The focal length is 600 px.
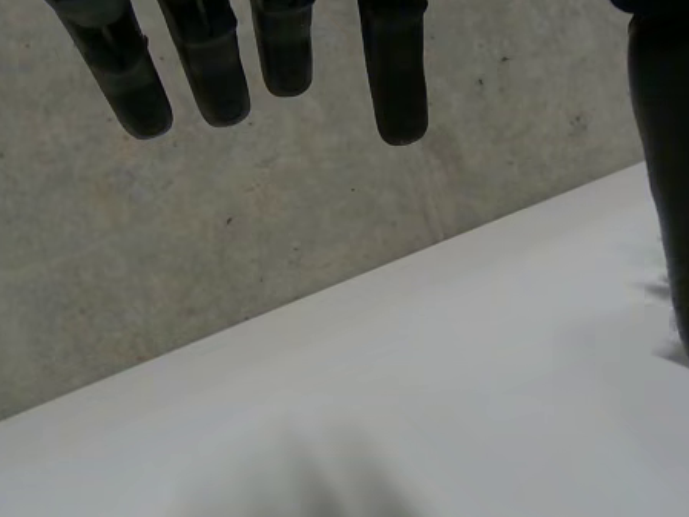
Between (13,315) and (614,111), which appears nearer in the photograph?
(13,315)

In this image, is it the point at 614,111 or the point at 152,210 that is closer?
the point at 152,210

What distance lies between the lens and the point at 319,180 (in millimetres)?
654

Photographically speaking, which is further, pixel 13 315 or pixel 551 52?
pixel 551 52

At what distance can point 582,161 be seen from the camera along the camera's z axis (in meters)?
0.736

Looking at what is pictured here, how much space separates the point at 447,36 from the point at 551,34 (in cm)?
13.9

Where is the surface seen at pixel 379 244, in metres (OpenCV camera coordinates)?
(0.040, -0.015, 0.673)

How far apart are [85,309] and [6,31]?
260 millimetres

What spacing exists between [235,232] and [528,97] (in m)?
0.380

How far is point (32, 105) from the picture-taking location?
1.919 ft

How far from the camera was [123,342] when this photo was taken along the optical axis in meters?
0.609

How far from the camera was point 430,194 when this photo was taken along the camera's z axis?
68.6 cm

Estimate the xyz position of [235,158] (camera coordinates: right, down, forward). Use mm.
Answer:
(-109, -101, 631)

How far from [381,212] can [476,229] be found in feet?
0.377

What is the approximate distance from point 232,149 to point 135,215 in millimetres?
115

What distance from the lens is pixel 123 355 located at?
24.01 inches

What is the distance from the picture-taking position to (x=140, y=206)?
2.001 feet

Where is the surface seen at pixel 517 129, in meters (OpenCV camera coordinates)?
(0.208, -0.154, 0.712)

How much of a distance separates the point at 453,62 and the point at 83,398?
0.519 m

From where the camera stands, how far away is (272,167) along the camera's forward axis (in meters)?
0.641

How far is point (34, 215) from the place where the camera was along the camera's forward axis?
0.587 meters
